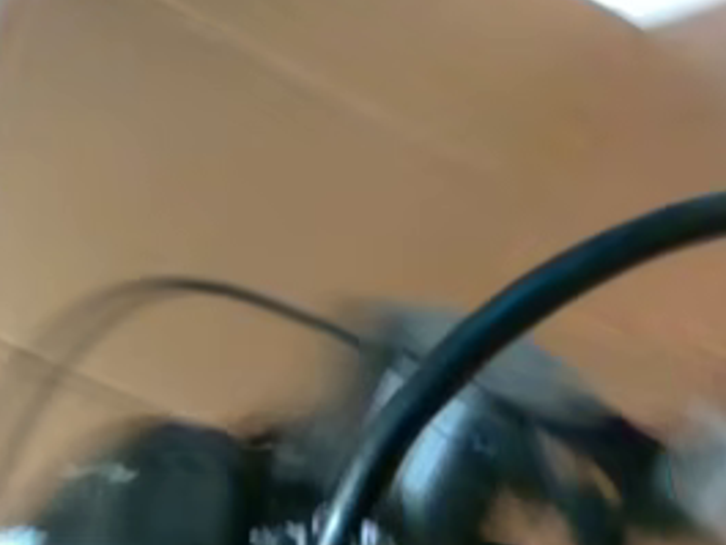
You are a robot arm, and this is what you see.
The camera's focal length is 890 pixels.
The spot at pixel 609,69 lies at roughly 1.015 meters from the camera.
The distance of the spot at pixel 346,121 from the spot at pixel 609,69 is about 0.306 meters.
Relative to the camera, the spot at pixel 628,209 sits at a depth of 0.843 meters.
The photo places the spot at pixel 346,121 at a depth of 0.953 meters.
